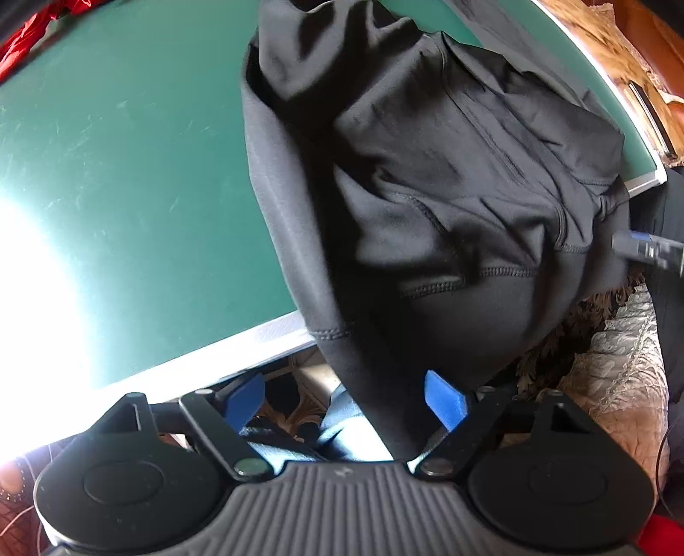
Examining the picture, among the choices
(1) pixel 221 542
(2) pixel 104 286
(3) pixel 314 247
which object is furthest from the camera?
(2) pixel 104 286

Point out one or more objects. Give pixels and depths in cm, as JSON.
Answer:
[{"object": "black garment", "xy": [427, 170], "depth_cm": 18.4}, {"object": "green table", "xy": [128, 170], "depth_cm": 16.1}]

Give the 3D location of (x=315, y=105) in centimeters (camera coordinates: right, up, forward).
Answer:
(-1.8, 11.6, 17.1)

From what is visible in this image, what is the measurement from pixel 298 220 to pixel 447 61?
18.4 centimetres

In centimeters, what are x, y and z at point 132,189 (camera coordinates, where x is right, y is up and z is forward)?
(-13.5, 6.6, 16.1)

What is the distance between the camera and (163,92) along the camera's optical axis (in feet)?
0.562

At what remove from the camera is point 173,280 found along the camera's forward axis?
0.520ft

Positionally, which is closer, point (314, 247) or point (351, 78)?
point (314, 247)

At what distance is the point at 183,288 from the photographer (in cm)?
15.9

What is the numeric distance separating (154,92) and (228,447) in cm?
24.4

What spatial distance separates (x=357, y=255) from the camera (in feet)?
0.525

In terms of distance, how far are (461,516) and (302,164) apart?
0.138 metres

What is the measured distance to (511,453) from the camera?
0.057m

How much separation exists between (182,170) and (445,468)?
199mm

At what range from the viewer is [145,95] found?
6.66 inches

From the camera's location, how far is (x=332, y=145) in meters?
0.175

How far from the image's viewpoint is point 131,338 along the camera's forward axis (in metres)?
0.150

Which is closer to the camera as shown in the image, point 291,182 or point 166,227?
point 291,182
